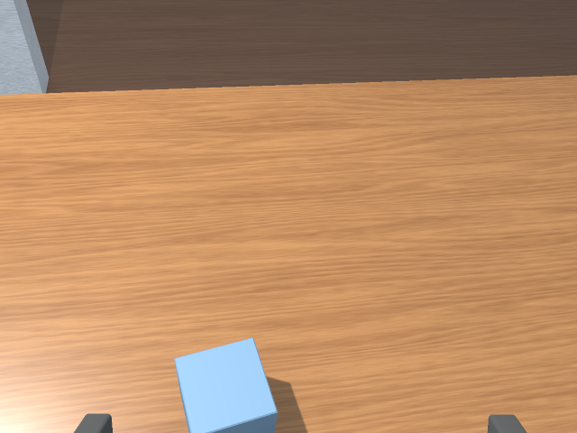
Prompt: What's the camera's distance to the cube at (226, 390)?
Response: Around 17.7 cm.

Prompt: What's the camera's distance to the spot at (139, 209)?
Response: Around 25.9 cm.

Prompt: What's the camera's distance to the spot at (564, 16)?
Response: Around 198.7 cm.

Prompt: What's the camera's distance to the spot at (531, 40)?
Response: Around 186.0 cm.

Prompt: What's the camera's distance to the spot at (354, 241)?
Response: Around 25.7 cm.

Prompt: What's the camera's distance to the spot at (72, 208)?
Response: Around 25.6 cm.

